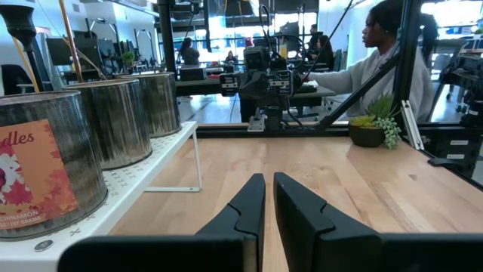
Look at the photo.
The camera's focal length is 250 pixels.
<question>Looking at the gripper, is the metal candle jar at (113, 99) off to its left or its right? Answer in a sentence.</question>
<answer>In this image, the metal candle jar at (113, 99) sits on the gripper's left.</answer>
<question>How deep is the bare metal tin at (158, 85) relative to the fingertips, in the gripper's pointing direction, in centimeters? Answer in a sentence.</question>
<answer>Along the tool axis, the bare metal tin at (158, 85) sits beyond the tool tip by 24.8 cm.</answer>
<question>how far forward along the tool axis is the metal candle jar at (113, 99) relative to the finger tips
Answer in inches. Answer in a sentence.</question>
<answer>Along where the gripper points, the separation between its tips and the metal candle jar at (113, 99) is 5.7 in.</answer>
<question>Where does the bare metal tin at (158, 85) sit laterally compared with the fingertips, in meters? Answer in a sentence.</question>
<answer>Relative to the jaws, the side-to-side position of the bare metal tin at (158, 85) is 0.129 m to the left.</answer>
